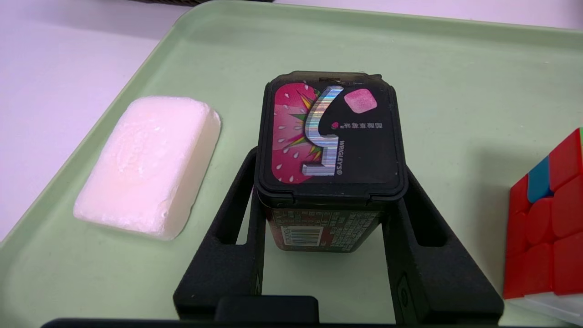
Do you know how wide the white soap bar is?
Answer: It measures about 6.3 cm.
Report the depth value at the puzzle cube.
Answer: Roughly 10.8 cm.
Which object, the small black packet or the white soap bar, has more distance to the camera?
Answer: The white soap bar sits farther back.
